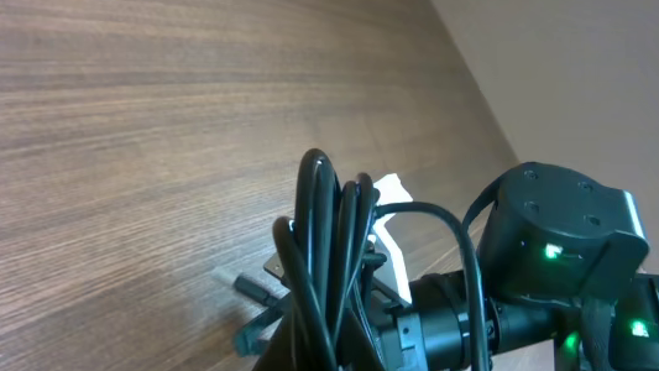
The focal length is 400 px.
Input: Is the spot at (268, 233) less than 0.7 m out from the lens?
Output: yes
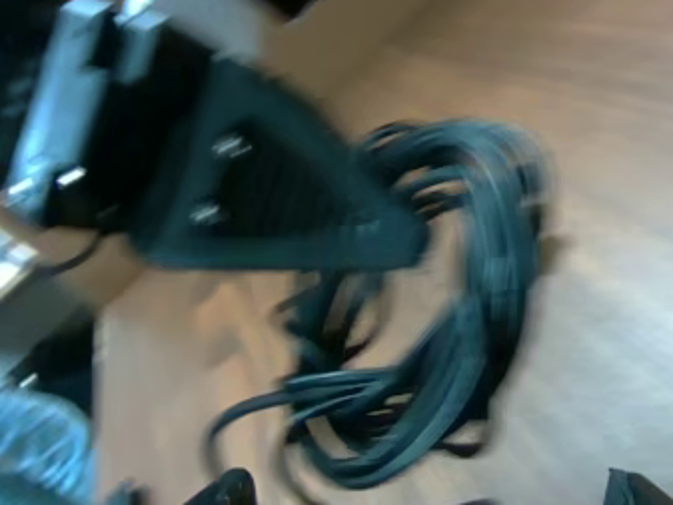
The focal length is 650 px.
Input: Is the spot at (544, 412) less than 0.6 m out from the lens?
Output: yes
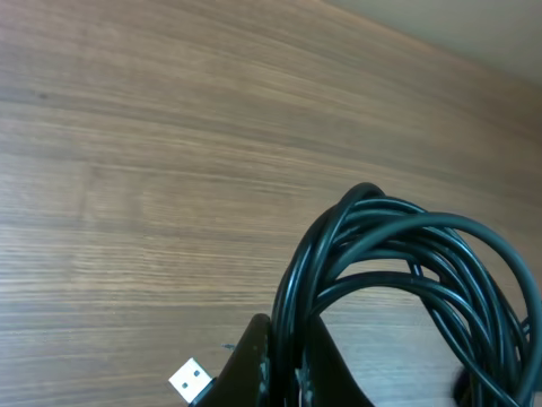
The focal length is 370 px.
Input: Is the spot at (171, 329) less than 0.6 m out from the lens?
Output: yes
